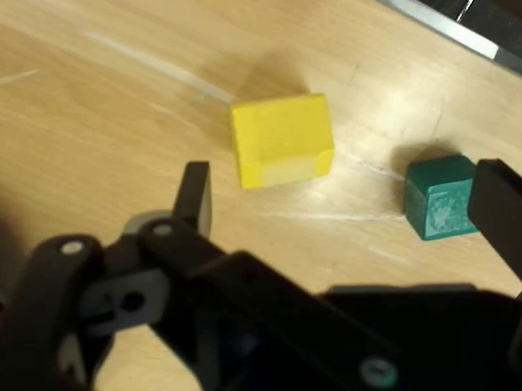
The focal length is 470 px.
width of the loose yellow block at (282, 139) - 4.1 centimeters
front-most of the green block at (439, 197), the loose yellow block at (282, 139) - the loose yellow block
